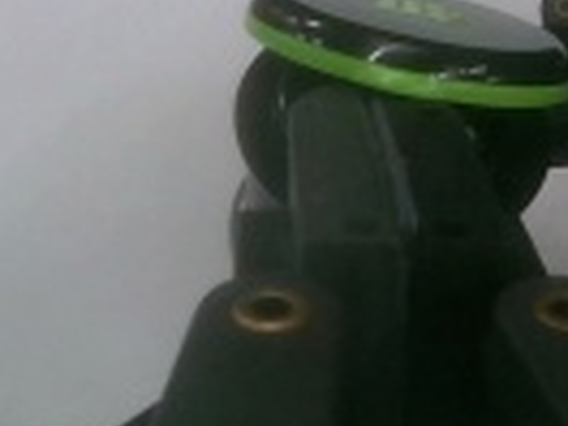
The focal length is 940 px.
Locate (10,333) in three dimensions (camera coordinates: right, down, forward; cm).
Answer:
(-6.3, 2.7, 21.8)

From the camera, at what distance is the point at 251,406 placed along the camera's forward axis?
6.3cm

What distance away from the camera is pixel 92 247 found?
0.234 m

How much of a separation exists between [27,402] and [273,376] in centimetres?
15.6

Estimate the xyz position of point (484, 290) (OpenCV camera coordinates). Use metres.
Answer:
(0.017, 0.006, 0.079)

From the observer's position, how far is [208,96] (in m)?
0.266

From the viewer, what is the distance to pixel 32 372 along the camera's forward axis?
0.701 ft

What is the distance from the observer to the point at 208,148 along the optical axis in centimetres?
25.5

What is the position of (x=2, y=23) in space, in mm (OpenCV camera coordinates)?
(-85, -57, 276)

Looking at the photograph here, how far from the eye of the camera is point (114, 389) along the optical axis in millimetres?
212

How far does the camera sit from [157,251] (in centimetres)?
23.4

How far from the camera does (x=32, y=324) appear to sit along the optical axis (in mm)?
220

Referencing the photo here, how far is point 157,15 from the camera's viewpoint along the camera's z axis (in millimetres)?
284
